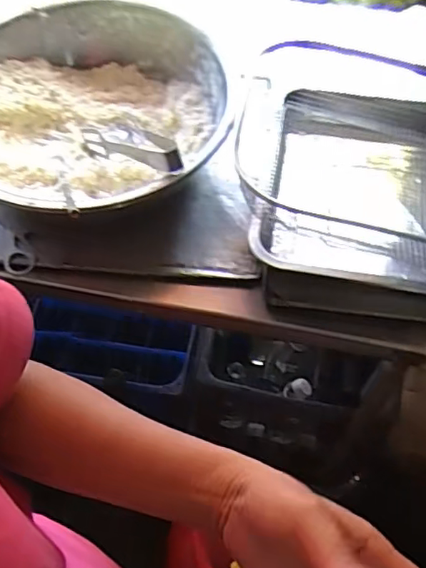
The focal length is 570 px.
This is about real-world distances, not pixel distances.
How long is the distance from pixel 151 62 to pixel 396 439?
25.20 inches

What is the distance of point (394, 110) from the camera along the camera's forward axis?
2.252ft

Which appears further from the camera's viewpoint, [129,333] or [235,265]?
[129,333]

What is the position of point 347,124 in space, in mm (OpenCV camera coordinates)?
(156, -183, 693)

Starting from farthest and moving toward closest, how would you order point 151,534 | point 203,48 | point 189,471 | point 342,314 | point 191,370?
point 151,534 → point 191,370 → point 203,48 → point 342,314 → point 189,471

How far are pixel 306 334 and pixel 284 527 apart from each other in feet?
1.022

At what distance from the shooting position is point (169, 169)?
561mm

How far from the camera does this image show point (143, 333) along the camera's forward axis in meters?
0.857

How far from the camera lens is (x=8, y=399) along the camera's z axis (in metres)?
0.334

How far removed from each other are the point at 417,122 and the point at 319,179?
13.7 centimetres

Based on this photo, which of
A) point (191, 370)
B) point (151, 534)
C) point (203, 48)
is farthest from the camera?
point (151, 534)

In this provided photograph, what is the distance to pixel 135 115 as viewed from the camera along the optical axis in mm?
699

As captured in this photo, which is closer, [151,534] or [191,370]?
[191,370]

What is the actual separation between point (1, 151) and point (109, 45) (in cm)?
18.4

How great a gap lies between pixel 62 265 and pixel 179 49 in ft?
0.948

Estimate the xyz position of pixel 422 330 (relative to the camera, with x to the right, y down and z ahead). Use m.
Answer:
(0.204, 0.046, 0.563)

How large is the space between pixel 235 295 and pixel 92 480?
288 mm

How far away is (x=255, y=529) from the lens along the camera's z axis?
300 mm

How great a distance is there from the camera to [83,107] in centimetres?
70.1

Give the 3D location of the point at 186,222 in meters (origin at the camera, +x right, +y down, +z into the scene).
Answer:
(-0.029, -0.067, 0.638)

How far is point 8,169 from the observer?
2.038 ft

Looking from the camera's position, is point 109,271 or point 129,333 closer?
point 109,271

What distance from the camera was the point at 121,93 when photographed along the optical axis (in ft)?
2.345
